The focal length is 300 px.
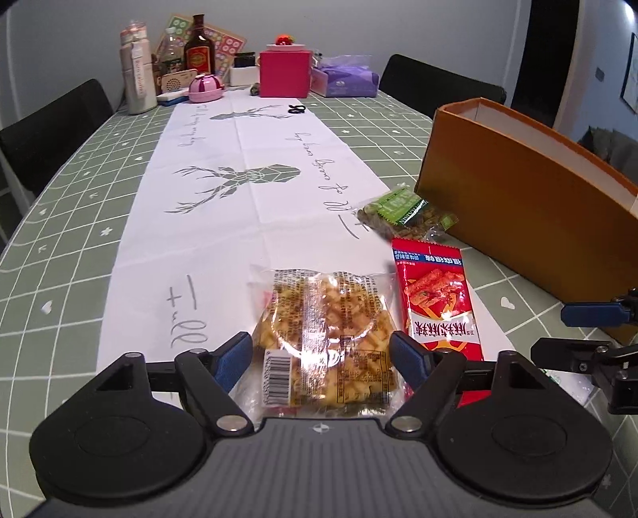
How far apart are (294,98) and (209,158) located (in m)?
0.377

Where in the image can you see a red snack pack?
[437, 303]

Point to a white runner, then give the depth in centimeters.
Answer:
(223, 167), 35.0 centimeters

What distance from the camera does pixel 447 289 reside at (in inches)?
8.07

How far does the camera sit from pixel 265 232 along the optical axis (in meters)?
0.261

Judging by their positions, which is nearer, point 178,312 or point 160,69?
point 178,312

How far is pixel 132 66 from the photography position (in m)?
0.480

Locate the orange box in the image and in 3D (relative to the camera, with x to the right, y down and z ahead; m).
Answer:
(518, 199), at (0.171, -0.057, 0.211)

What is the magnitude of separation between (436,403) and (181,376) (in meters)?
0.074

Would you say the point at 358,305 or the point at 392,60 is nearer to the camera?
the point at 358,305

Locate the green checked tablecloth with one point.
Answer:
[60,239]

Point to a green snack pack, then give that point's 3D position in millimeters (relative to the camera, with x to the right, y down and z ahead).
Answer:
[407, 213], at (76, -46, 254)

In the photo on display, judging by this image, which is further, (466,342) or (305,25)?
(305,25)

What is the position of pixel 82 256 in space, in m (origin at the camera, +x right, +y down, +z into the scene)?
(-0.238, -0.010, 0.225)

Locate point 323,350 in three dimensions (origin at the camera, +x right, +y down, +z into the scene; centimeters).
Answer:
(0.1, 4.3, 14.6)

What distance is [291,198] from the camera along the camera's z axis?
0.993ft

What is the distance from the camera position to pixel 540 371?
0.071 m

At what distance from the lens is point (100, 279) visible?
0.680 ft

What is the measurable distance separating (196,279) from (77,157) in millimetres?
473

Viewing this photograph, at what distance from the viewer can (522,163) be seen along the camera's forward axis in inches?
7.63

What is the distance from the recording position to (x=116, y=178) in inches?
13.12

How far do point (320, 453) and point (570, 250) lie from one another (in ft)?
0.884
